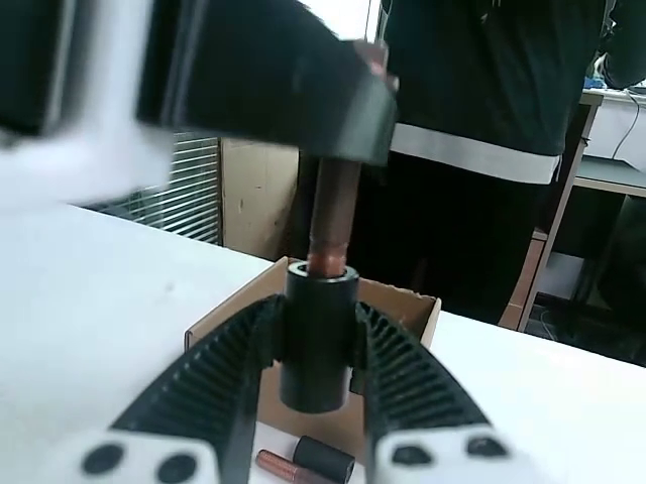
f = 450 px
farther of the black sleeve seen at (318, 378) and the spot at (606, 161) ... the spot at (606, 161)
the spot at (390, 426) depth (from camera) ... 0.084 metres
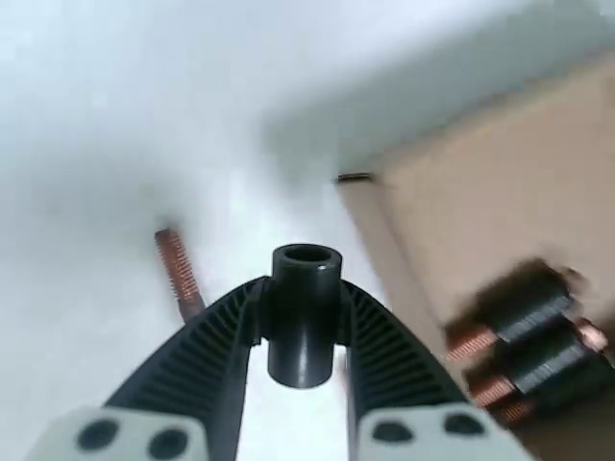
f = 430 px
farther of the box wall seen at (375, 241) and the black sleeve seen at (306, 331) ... the box wall
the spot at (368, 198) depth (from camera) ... 0.177 metres
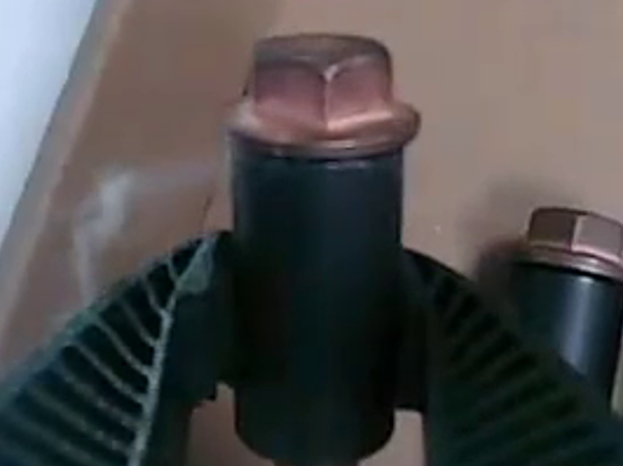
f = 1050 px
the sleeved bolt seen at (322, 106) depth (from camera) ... 0.117 metres
